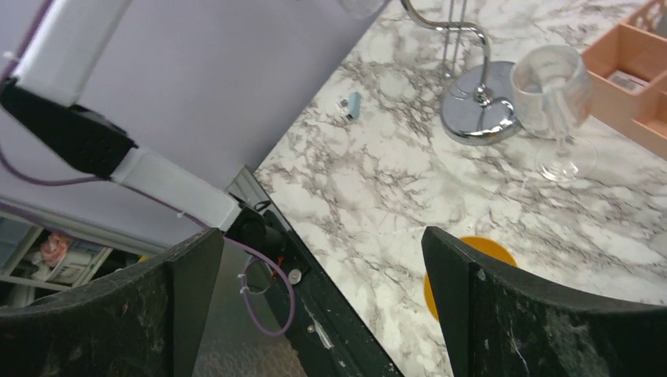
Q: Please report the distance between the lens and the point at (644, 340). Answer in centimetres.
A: 4.7 cm
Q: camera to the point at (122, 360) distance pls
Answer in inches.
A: 3.1 in
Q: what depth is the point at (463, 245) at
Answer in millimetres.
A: 117 mm
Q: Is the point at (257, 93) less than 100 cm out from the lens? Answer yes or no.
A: Yes
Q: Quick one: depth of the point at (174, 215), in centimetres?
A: 85.4 cm
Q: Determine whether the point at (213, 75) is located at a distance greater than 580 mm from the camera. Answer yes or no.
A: Yes
